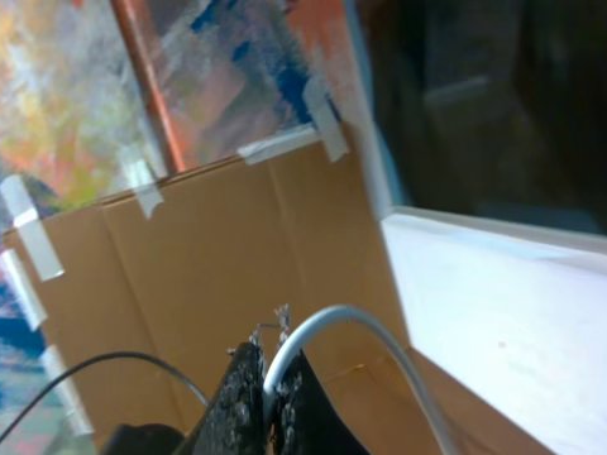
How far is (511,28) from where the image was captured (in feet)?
2.826

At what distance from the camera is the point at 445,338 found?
3.046ft

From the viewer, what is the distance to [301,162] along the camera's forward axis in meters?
0.968

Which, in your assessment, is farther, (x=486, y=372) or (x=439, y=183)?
(x=439, y=183)

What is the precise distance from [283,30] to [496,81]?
457 millimetres

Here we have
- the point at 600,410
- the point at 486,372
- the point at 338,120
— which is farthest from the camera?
the point at 338,120

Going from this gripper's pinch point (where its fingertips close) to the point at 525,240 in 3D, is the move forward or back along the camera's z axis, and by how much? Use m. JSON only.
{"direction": "forward", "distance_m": 0.543}

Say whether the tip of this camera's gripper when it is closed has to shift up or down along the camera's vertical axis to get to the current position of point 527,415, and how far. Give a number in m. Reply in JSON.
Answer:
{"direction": "down", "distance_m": 0.287}

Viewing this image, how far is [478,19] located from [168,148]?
26.84 inches

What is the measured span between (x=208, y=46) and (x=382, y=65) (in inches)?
15.89

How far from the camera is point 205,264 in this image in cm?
93.1

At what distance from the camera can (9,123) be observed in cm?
79.0

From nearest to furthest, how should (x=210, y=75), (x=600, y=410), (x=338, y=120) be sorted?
1. (x=600, y=410)
2. (x=210, y=75)
3. (x=338, y=120)

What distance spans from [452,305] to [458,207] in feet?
0.641

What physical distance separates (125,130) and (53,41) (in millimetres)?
229

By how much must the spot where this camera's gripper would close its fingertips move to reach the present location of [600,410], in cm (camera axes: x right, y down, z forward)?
(40.5, 21.1, 49.6)

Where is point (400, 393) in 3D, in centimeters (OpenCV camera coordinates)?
(21.3, 37.1, 93.9)

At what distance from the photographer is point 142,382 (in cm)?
92.4

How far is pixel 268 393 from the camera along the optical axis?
67 mm

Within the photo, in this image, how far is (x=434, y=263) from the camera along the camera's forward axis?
0.873 meters

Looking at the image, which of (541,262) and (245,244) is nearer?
(541,262)

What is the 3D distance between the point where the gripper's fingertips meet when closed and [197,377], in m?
0.954

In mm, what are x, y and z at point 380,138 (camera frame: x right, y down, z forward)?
(181, -215, 1010)

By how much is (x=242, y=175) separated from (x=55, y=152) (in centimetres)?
40.5

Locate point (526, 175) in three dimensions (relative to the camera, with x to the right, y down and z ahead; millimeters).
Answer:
(373, -88, 727)

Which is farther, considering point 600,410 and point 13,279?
point 13,279

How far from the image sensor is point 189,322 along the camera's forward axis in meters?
0.937
